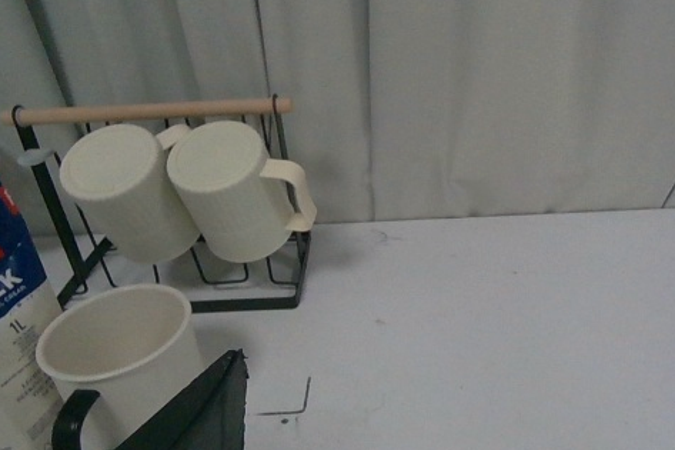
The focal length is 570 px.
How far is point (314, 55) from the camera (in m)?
0.523
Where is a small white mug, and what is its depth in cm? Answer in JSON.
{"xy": [126, 343], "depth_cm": 41.9}
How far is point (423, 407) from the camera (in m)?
0.423
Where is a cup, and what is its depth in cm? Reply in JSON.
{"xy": [224, 175], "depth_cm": 42.4}
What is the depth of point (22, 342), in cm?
35.9
